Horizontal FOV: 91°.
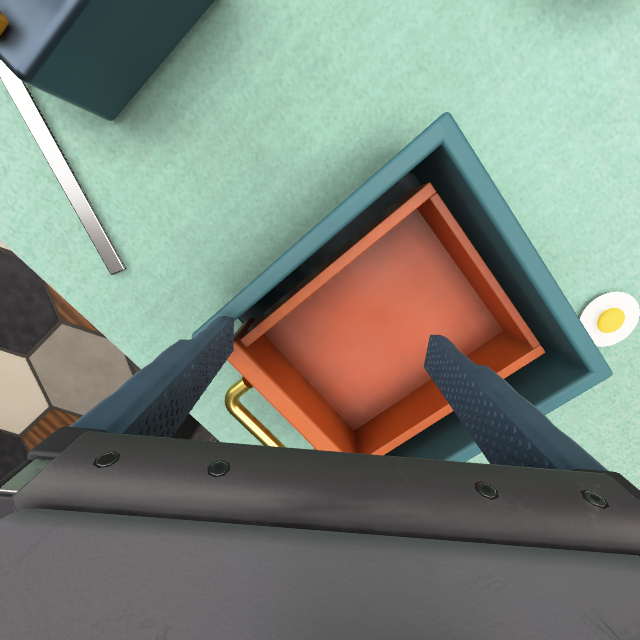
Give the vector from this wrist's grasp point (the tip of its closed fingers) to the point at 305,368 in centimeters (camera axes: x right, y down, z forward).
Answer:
(-2.0, 2.9, 7.7)

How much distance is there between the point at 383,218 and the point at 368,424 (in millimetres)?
188

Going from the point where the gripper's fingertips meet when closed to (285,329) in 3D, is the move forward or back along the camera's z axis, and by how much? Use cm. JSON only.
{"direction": "forward", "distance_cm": 6.6}

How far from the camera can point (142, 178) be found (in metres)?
0.26

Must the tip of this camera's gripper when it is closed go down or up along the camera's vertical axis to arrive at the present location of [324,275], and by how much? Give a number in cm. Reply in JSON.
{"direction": "up", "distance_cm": 4.6}

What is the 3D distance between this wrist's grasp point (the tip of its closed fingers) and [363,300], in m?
0.07

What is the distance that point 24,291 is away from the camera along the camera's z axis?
1.09m

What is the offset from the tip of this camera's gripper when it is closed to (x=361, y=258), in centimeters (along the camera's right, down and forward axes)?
(2.7, -6.5, 4.6)

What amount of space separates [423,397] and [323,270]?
0.15 meters

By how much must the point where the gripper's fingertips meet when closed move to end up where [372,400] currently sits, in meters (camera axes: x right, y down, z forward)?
(0.042, 0.061, 0.086)

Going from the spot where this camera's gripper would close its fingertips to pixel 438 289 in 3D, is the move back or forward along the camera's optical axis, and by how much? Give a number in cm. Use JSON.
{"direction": "forward", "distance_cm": 5.2}

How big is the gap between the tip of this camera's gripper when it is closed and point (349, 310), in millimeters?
67

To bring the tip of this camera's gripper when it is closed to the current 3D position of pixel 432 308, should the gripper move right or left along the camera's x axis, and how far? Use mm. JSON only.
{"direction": "right", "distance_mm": 89}

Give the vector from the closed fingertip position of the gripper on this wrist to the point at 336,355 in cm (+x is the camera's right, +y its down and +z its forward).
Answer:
(0.8, 1.7, 7.3)

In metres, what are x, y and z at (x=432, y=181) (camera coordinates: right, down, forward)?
(0.080, -0.098, 0.221)

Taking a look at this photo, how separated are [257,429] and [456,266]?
0.21 metres

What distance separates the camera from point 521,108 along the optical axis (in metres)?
0.24

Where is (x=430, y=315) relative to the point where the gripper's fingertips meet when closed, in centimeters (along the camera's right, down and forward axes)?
(8.8, -1.9, 5.9)

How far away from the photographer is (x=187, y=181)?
0.26 meters

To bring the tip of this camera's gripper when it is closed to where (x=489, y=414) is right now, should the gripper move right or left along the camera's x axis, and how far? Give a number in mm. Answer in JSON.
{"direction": "right", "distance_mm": 64}
